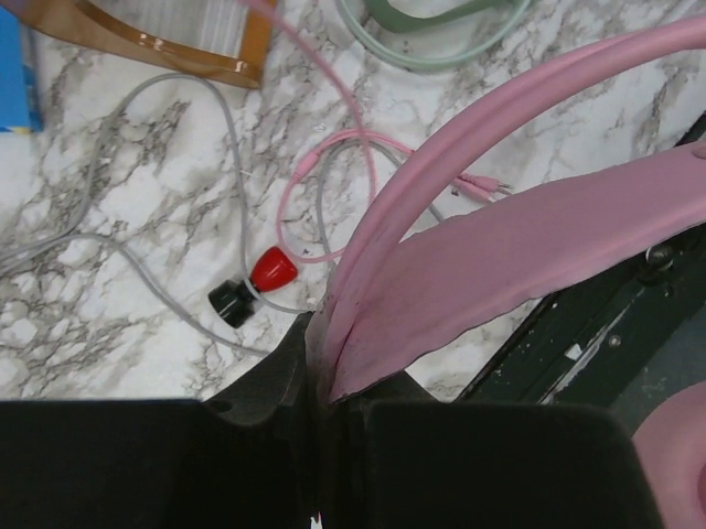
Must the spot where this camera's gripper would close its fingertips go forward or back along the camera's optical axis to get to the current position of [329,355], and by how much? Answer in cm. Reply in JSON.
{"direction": "back", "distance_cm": 5.1}

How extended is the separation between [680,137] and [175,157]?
49.4cm

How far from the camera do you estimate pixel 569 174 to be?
16.72 inches

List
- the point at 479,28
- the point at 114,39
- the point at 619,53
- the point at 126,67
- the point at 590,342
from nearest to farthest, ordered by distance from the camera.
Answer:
the point at 619,53 < the point at 114,39 < the point at 126,67 < the point at 479,28 < the point at 590,342

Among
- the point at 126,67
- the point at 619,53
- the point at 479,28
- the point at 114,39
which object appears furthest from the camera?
the point at 479,28

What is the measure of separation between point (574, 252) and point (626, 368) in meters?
0.451

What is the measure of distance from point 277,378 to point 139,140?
1.220ft

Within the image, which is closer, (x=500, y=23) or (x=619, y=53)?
(x=619, y=53)

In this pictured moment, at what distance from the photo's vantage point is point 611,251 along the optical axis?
0.261 ft

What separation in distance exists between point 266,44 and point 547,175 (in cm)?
28.9

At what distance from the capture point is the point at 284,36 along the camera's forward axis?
0.386 metres

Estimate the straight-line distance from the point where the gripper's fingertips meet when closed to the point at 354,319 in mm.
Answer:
53

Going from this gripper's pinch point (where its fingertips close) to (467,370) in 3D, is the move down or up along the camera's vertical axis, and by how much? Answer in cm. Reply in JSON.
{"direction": "down", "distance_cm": 8.3}

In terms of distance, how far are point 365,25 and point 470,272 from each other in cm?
38.0

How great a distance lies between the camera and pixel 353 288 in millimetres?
95

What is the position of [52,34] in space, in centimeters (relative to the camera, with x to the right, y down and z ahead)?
(-25.6, -19.8, 35.9)

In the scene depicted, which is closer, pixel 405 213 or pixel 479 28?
pixel 405 213

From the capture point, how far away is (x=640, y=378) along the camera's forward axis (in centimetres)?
45.1

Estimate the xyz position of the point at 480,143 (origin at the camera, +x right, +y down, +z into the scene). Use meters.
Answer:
(0.024, -0.025, 0.085)

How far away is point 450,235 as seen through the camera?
9.8 cm

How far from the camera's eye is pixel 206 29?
0.378 meters

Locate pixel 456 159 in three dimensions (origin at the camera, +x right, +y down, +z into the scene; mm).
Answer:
(20, -22, 87)

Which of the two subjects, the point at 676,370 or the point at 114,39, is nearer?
the point at 114,39

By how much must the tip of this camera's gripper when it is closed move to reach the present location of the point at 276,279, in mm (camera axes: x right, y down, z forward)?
(-64, -10, 231)

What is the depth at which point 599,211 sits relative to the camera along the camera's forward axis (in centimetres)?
8.7

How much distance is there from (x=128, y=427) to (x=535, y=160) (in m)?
0.449

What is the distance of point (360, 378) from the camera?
0.086m
